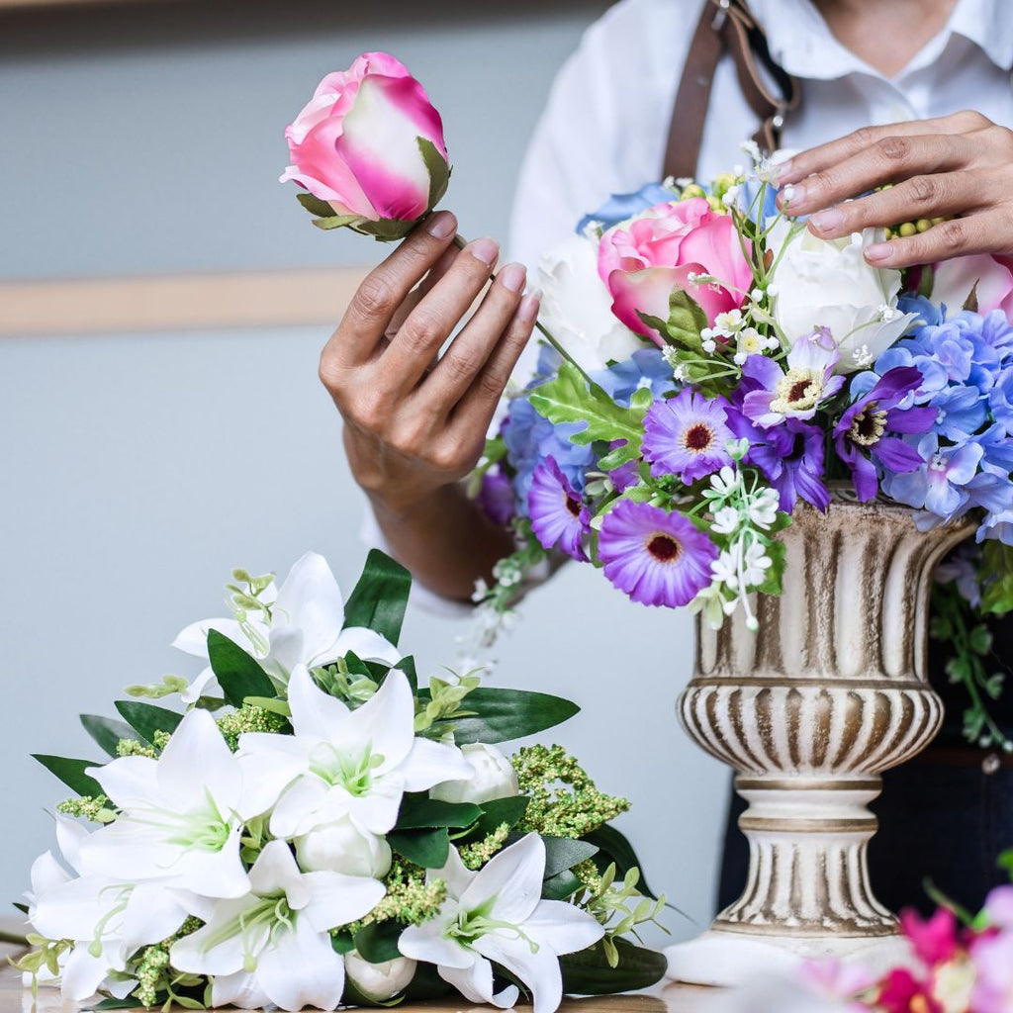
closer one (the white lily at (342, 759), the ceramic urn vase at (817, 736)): the white lily
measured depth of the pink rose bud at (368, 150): 0.873 m
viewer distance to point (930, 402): 0.911 m
